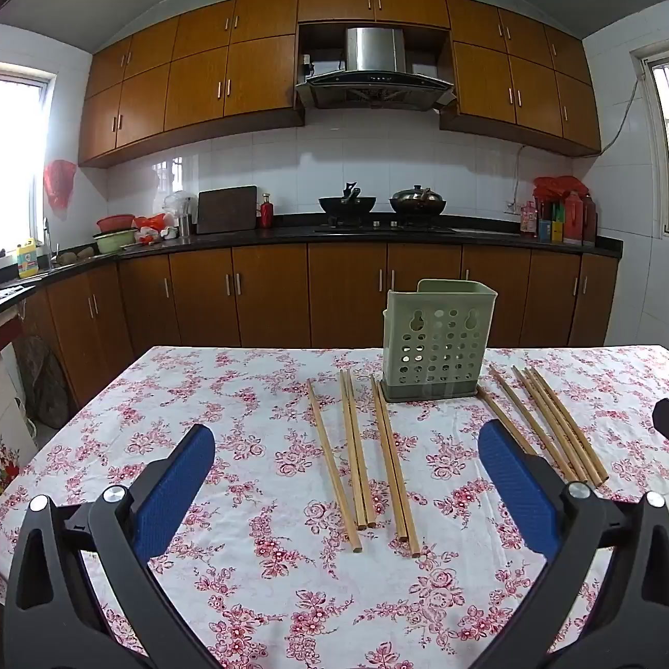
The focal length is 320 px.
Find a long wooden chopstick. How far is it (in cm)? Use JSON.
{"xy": [400, 530], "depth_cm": 21.2}
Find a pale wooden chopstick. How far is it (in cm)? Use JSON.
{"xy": [315, 402], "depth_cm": 38.5}
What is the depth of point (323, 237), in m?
1.442
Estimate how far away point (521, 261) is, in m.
1.471
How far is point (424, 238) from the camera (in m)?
1.446
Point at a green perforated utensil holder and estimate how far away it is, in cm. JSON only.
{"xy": [438, 325], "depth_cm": 35.8}
